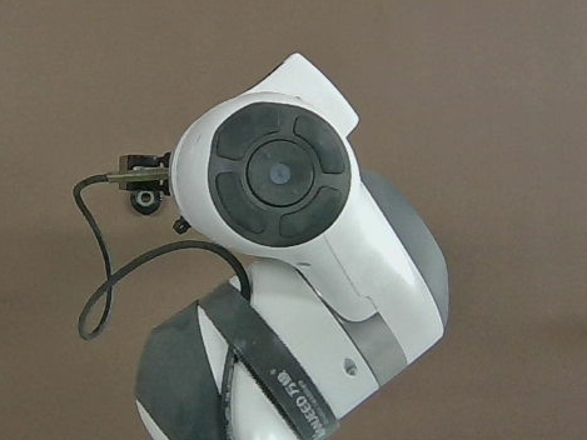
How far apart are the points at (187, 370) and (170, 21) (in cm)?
51.5
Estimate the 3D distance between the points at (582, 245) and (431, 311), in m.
0.487
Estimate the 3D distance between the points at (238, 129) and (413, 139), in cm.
50.6
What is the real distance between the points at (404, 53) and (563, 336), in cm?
32.6
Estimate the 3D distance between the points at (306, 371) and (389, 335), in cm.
4.8
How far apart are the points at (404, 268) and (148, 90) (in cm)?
48.6
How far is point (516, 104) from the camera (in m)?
0.890
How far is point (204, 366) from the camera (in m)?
0.441
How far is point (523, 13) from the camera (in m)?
0.898
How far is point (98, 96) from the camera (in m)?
0.887
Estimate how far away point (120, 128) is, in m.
0.881
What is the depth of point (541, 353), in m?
0.855
